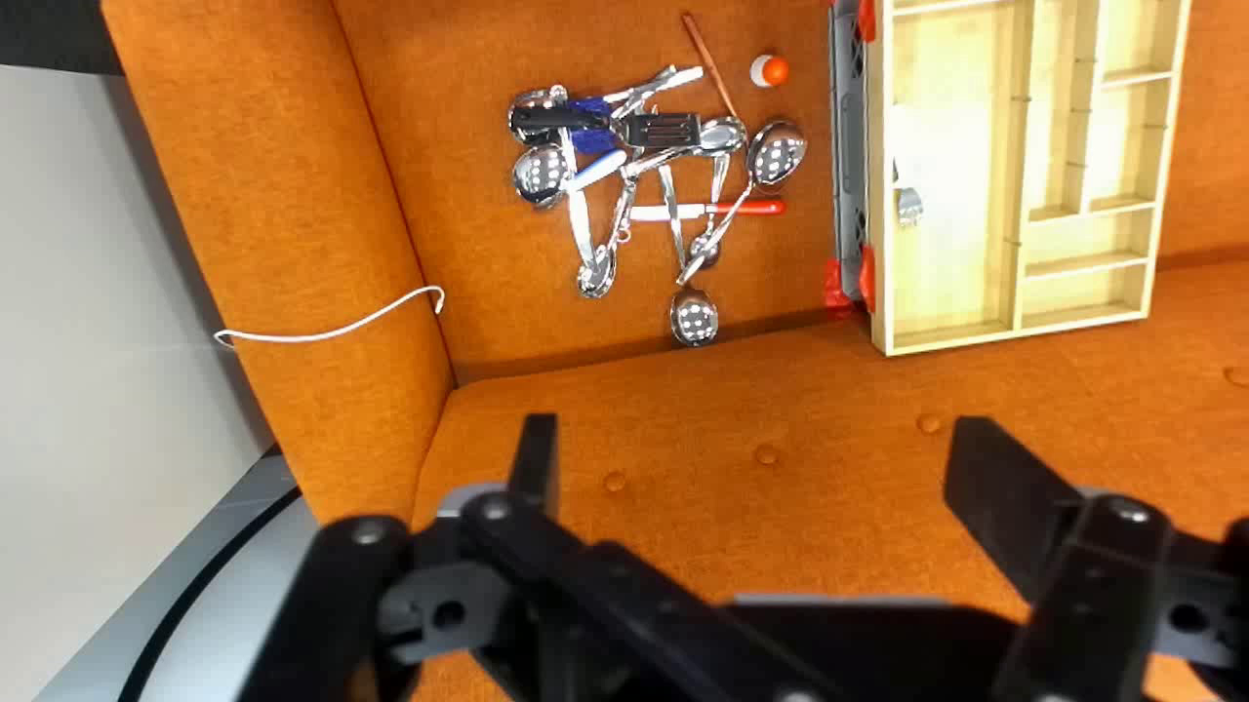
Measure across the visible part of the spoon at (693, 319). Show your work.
True size ≈ 7.9 cm
Edge pixels: (693, 288), (693, 346)
Size in the image = 346 - 288 = 58 px
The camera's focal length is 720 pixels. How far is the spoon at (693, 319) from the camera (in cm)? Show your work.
Distance = focal length × true size / size in the image = 720 × 7.9 / 58 = 98.1 cm
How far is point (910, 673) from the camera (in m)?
0.083
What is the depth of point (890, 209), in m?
0.761
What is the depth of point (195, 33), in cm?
68.4
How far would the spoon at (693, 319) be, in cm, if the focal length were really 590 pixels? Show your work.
Distance = focal length × true size / size in the image = 590 × 7.9 / 58 = 80.4 cm
